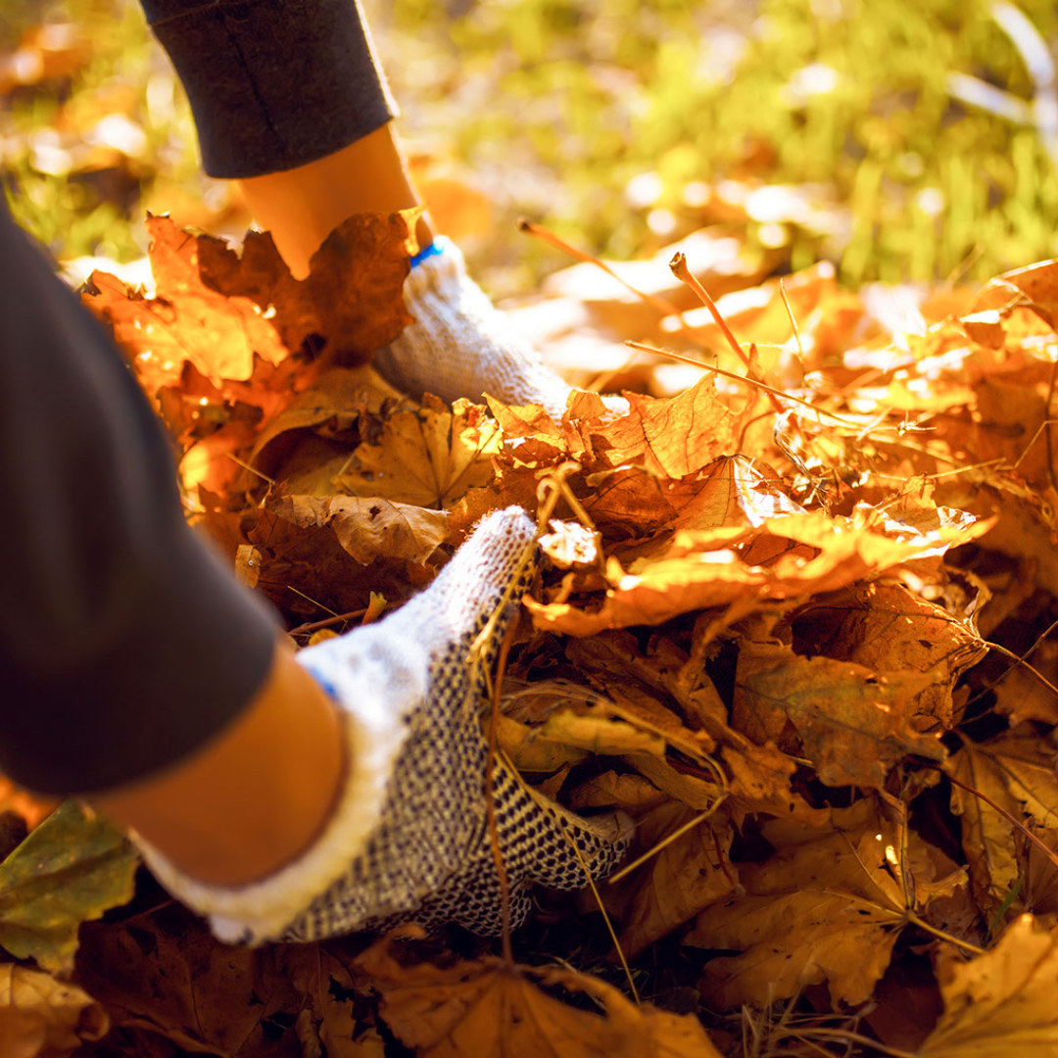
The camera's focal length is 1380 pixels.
open gripper how much for the fallen leaf on ground at (809, 913)?
Answer:
0.096 metres.
How far should the jaws open to grab the white knit glove at (415, 779)?
Answer:
0.120 metres.
Give me the range from the camera to the white knit glove at (415, 779).
Answer:
0.440 metres.
